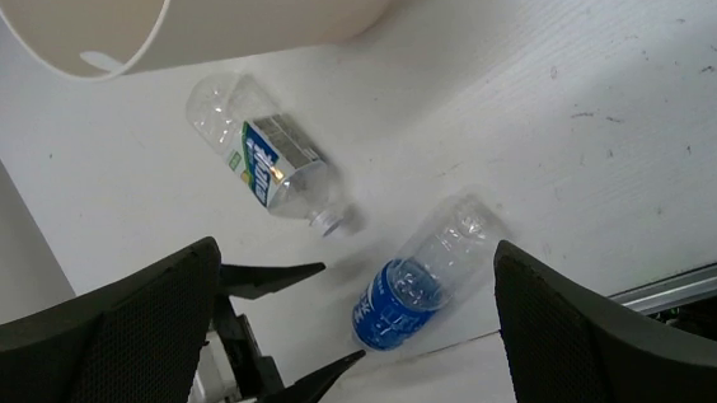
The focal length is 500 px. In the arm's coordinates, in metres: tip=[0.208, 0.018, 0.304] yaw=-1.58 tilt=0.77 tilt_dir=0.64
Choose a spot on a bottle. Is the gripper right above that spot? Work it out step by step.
Bottle: at (262, 145)
Spot straight below the gripper: (558, 122)
Error right in the image: about -0.256 m
Error up in the image: about -0.035 m
Image right, in the arm's axes = (cos(yaw), sin(yaw)) = (cos(-1.58), sin(-1.58)) = (-0.009, -1.000)
Image up, in the arm's axes = (-sin(yaw), cos(yaw)) = (1.000, -0.009)
Move = error right * image right + error up * image up = -0.256 * (-0.009, -1.000) + (-0.035) * (1.000, -0.009) = (-0.033, 0.256) m
New position = tip + move = (0.208, 0.018) + (-0.033, 0.256) = (0.175, 0.274) m
Length of the move = sqrt((-0.033)^2 + 0.256^2) = 0.258 m
Lined up (within 0.02 m)? 0.258 >= 0.02, so no
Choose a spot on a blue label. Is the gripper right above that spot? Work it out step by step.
Blue label: at (385, 321)
Spot straight below the gripper: (558, 122)
Error right in the image: about -0.119 m
Error up in the image: about -0.182 m
Image right, in the arm's axes = (cos(yaw), sin(yaw)) = (cos(-1.58), sin(-1.58)) = (-0.009, -1.000)
Image up, in the arm's axes = (-sin(yaw), cos(yaw)) = (1.000, -0.009)
Move = error right * image right + error up * image up = -0.119 * (-0.009, -1.000) + (-0.182) * (1.000, -0.009) = (-0.181, 0.121) m
New position = tip + move = (0.208, 0.018) + (-0.181, 0.121) = (0.027, 0.139) m
Length of the move = sqrt((-0.181)^2 + 0.121^2) = 0.218 m
Lined up (within 0.02 m)? 0.218 >= 0.02, so no
